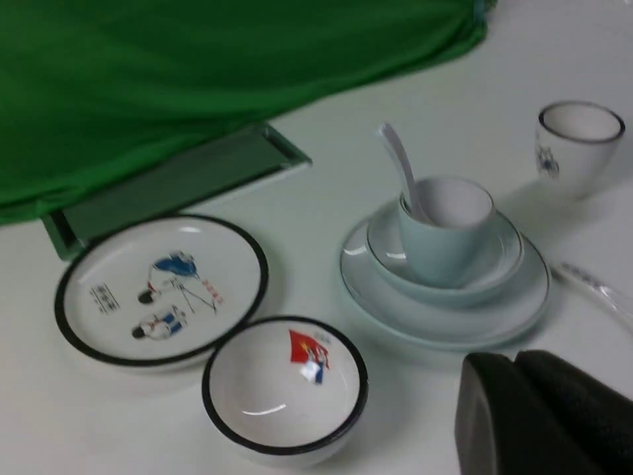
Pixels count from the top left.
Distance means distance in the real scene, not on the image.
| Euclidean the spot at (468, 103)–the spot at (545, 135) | 0.230m |
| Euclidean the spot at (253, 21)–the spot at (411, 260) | 0.376m |
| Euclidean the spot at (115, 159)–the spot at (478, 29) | 0.582m |
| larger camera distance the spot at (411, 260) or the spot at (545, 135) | the spot at (545, 135) |
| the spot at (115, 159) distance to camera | 0.694m |
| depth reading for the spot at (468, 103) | 0.818m |
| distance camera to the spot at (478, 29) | 0.930m |
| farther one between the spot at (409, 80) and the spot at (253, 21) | the spot at (409, 80) |
